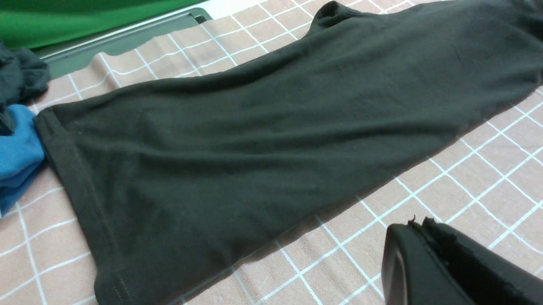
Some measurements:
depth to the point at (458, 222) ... 37.6 centimeters.
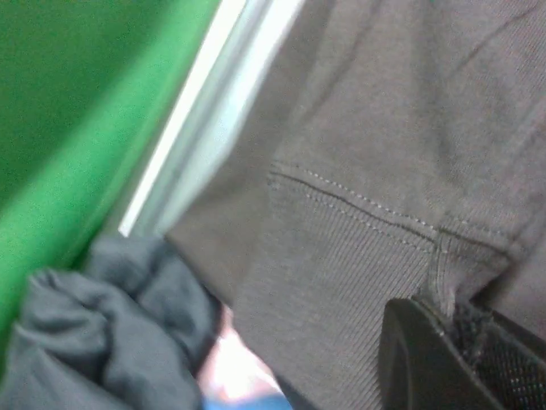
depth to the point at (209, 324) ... 19.4 centimeters.
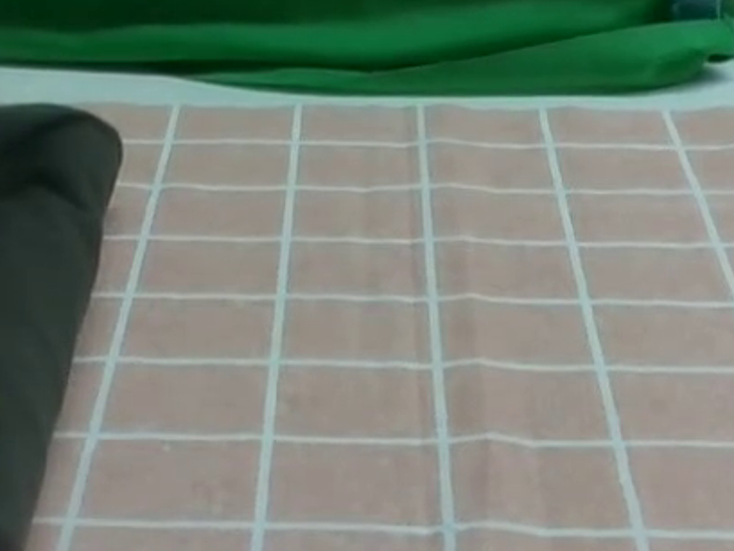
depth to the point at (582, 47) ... 65.9 centimeters.
